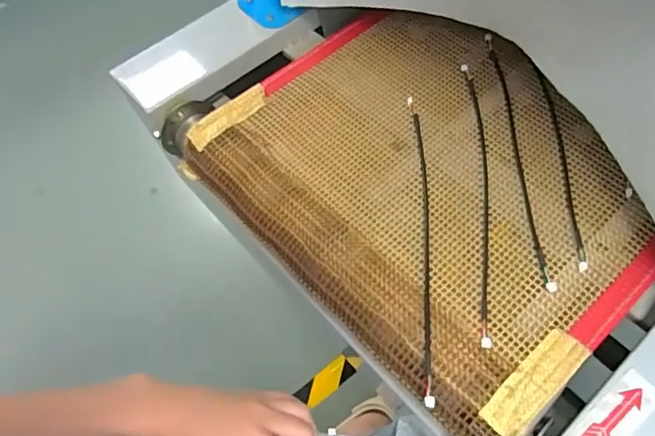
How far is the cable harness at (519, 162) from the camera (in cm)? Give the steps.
Opposite edges: (488, 33), (552, 292)
True size: about 23.6 cm
Size in the image = sqrt((552 - 488)^2 + (292 - 33)^2) = 267 px
Focal length: about 530 px
Depth = focal length * true size / size in the image = 530 * 23.6 / 267 = 46.8 cm
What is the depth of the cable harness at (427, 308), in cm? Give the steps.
Opposite edges: (417, 112), (431, 410)
True size: about 23.9 cm
Size in the image = sqrt((431 - 417)^2 + (410 - 112)^2) = 298 px
Depth = focal length * true size / size in the image = 530 * 23.9 / 298 = 42.5 cm
